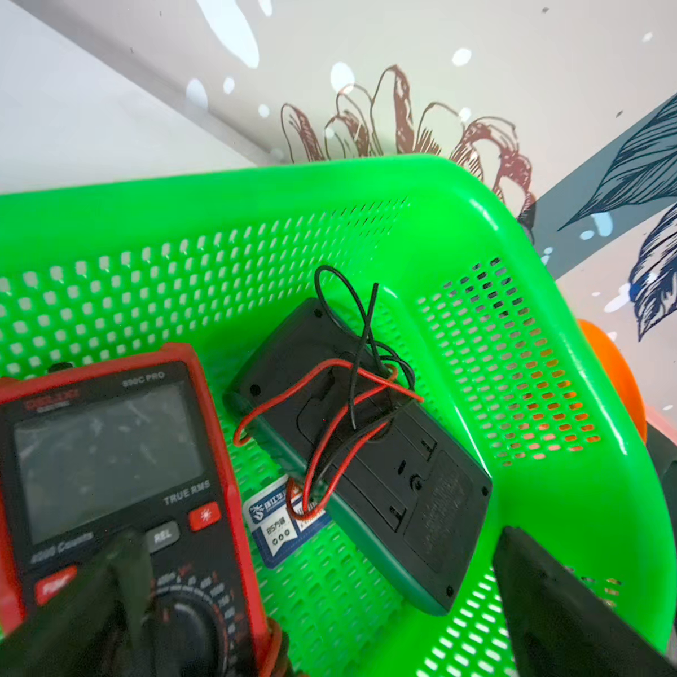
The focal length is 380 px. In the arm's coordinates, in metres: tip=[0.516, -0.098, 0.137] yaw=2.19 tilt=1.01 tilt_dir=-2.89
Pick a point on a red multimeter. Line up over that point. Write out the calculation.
Red multimeter: pixel (106, 457)
Where the gripper would land: (239, 538)
Offset right in the picture ≈ -0.051 m
Offset up in the picture ≈ 0.025 m
Picture right, in the arm's axes = (cos(yaw), sin(yaw)) = (cos(2.19), sin(2.19)) = (-0.580, 0.814)
Picture up, in the arm's axes = (-sin(yaw), cos(yaw)) = (-0.814, -0.580)
Move = offset right · picture right + offset up · picture up = -0.051 · (-0.580, 0.814) + 0.025 · (-0.814, -0.580) = (0.009, -0.056) m
Target = tip + move = (0.516, -0.098) + (0.009, -0.056) = (0.525, -0.154) m
Distance to move = √(0.009² + (-0.056)²) = 0.057 m
Lined up before moving (within 0.02 m)? 0.057 ≥ 0.02, so no
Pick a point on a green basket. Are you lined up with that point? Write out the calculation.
Green basket: pixel (198, 193)
Where the gripper would land: (239, 538)
Offset right in the picture ≈ -0.040 m
Offset up in the picture ≈ 0.109 m
Picture right, in the arm's axes = (cos(yaw), sin(yaw)) = (cos(2.19), sin(2.19)) = (-0.580, 0.814)
Picture up, in the arm's axes = (-sin(yaw), cos(yaw)) = (-0.814, -0.580)
Move = offset right · picture right + offset up · picture up = -0.040 · (-0.580, 0.814) + 0.109 · (-0.814, -0.580) = (-0.066, -0.096) m
Target = tip + move = (0.516, -0.098) + (-0.066, -0.096) = (0.450, -0.194) m
Distance to move = √((-0.066)² + (-0.096)²) = 0.116 m
Lined up (within 0.02 m)? 0.116 ≥ 0.02, so no
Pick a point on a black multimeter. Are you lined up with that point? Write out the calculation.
Black multimeter: pixel (375, 457)
Where the gripper would land: (239, 538)
Offset right in the picture ≈ 0.079 m
Offset up in the picture ≈ 0.036 m
Picture right, in the arm's axes = (cos(yaw), sin(yaw)) = (cos(2.19), sin(2.19)) = (-0.580, 0.814)
Picture up, in the arm's axes = (-sin(yaw), cos(yaw)) = (-0.814, -0.580)
Move = offset right · picture right + offset up · picture up = 0.079 · (-0.580, 0.814) + 0.036 · (-0.814, -0.580) = (-0.075, 0.043) m
Target = tip + move = (0.516, -0.098) + (-0.075, 0.043) = (0.441, -0.055) m
Distance to move = √((-0.075)² + 0.043²) = 0.086 m
Lined up (within 0.02 m)? 0.086 ≥ 0.02, so no
